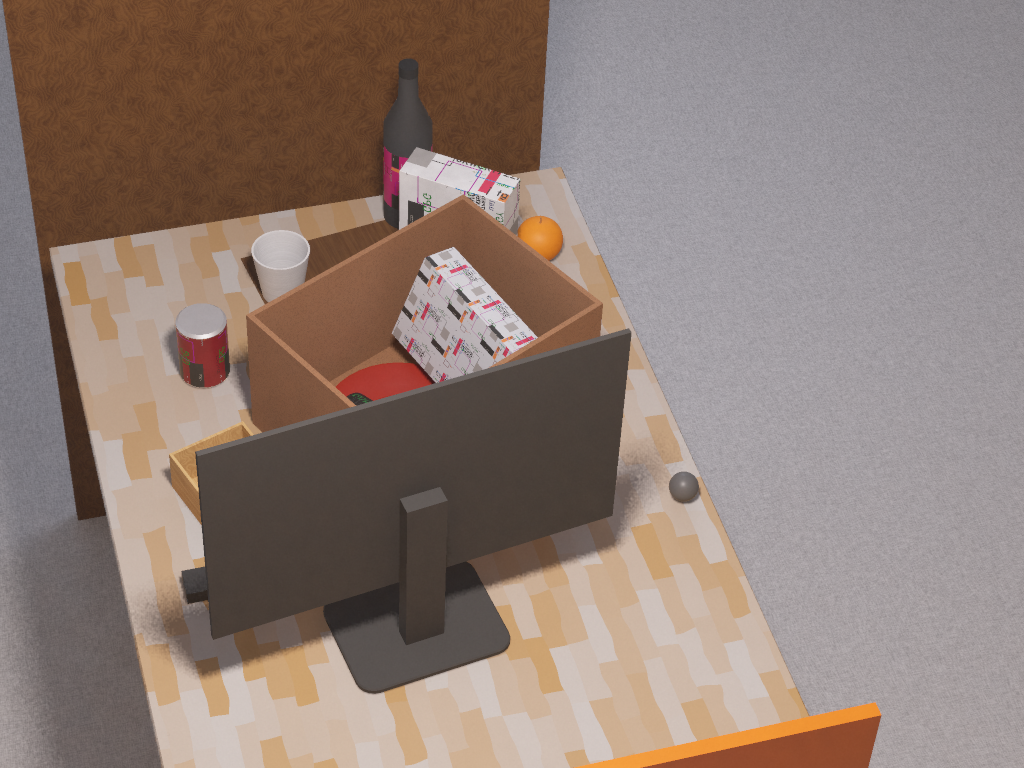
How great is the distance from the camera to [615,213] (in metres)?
4.987

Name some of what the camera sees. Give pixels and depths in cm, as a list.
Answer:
- ball (683,486): 332.0 cm
- cup (280,262): 361.6 cm

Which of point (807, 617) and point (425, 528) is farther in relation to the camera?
point (807, 617)

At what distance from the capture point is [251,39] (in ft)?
12.037

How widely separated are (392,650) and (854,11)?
284.6 cm

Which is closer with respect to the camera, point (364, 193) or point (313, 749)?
point (313, 749)

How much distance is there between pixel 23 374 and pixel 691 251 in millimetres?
1391

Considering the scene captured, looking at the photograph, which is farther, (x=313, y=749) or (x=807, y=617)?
(x=807, y=617)

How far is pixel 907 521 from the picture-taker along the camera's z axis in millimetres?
4415

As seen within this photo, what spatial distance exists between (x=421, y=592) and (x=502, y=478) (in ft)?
0.628

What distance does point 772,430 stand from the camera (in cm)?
456.5

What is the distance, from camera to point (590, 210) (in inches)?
196.49

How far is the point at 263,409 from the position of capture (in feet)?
11.059

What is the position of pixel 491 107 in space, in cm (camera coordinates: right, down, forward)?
(-3.4, -45.9, 390.6)

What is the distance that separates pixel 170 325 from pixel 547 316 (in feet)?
1.916

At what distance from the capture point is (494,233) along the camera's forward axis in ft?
11.249

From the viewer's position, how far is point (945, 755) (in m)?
4.046

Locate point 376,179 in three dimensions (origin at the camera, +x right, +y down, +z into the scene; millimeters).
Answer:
(-227, -343, 3948)
